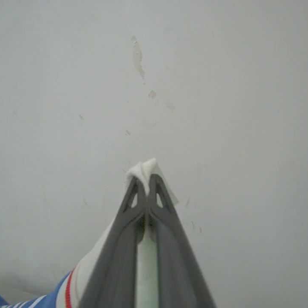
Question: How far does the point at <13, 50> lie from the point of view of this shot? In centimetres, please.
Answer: Approximately 50.7 centimetres

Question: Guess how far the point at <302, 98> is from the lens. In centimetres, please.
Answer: Approximately 39.8 centimetres

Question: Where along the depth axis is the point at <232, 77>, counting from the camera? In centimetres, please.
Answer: Approximately 41.9 centimetres

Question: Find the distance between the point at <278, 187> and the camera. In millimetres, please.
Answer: Approximately 434 millimetres

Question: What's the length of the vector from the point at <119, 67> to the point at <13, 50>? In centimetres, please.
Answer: Approximately 28.7 centimetres

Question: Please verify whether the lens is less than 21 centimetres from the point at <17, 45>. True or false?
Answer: False

